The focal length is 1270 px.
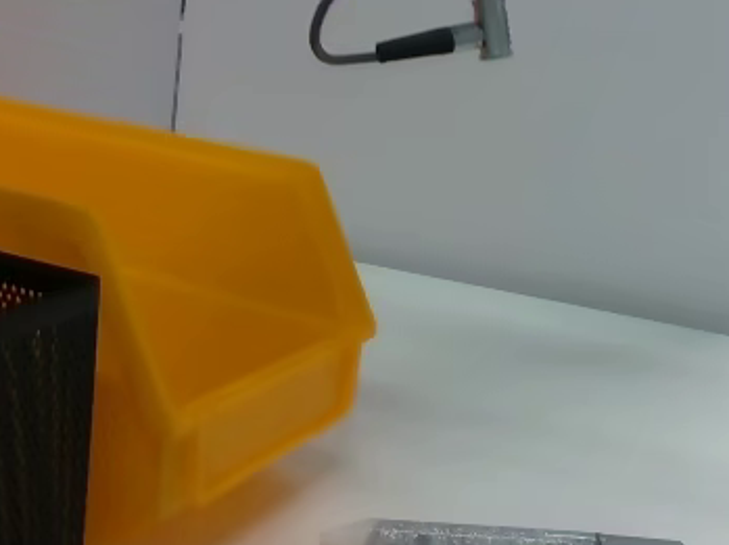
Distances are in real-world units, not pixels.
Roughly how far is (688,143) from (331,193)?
0.776ft

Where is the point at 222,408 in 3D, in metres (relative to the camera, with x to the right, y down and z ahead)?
(-0.045, 0.043, 0.404)

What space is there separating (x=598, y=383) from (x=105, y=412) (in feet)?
1.09

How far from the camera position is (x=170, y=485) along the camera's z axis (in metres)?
0.39

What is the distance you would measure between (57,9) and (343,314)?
0.46 metres

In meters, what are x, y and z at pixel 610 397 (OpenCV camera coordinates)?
(0.123, 0.063, 0.637)

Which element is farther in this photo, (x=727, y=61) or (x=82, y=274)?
(x=727, y=61)

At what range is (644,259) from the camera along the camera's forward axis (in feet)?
2.67

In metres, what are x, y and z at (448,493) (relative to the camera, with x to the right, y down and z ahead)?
(0.033, 0.088, 0.506)

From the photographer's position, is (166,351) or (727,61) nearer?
(166,351)

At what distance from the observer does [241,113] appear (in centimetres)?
86.7

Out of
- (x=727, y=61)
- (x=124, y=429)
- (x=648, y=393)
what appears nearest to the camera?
(x=124, y=429)

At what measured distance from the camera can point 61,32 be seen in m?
0.87

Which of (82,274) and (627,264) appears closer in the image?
(82,274)

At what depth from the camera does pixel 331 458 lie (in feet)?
1.73

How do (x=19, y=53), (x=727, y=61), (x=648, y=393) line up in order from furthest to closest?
(x=19, y=53) > (x=727, y=61) > (x=648, y=393)

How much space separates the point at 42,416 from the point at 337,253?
0.18m

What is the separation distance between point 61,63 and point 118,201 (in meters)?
0.37

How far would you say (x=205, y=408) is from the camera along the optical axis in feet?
1.30

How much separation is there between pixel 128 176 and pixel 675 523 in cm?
26.3

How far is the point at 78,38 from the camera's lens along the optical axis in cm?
86.4

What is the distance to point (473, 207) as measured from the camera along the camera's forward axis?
32.97 inches

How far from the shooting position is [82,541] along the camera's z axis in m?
0.38
